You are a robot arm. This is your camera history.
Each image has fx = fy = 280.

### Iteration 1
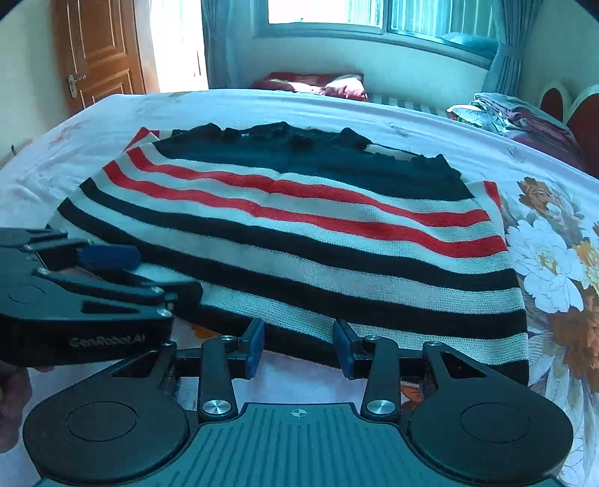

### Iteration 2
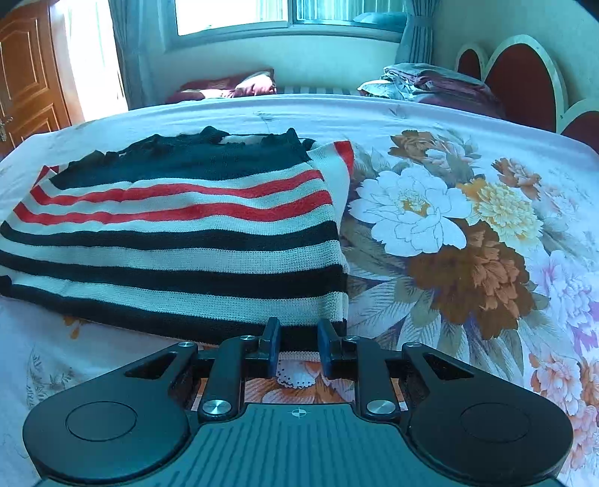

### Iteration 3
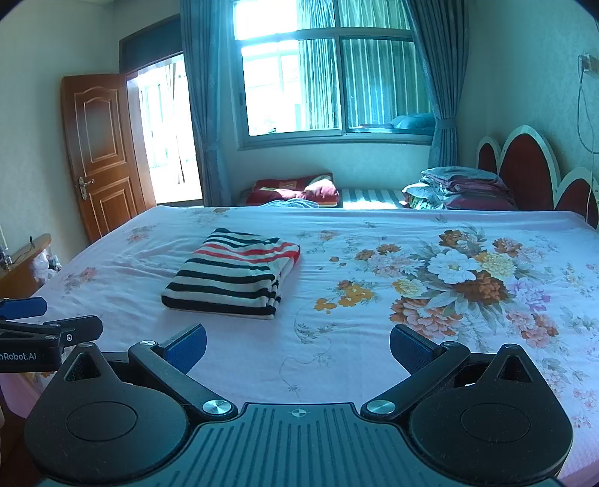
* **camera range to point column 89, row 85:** 153 centimeters
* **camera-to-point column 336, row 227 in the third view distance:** 78 centimeters
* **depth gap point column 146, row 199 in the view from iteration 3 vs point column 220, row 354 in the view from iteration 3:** 217 centimeters
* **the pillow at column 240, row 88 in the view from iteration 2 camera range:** 125 centimeters
